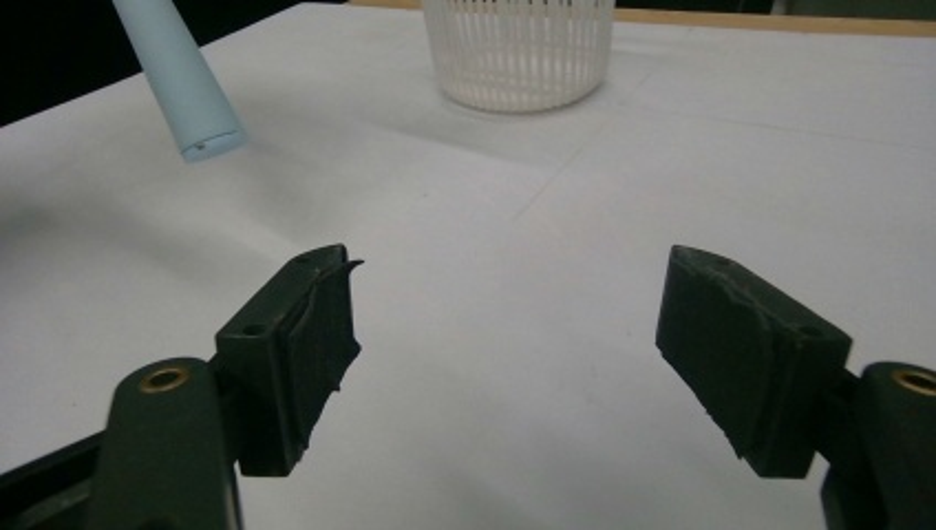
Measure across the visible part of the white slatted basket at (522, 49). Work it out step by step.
True size ≈ 11.7 cm
Edges: (433, 56), (608, 56)
Apparent size = 608 - 433 = 175 px
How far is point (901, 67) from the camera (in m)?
0.295
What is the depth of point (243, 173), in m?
0.317
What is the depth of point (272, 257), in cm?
24.8
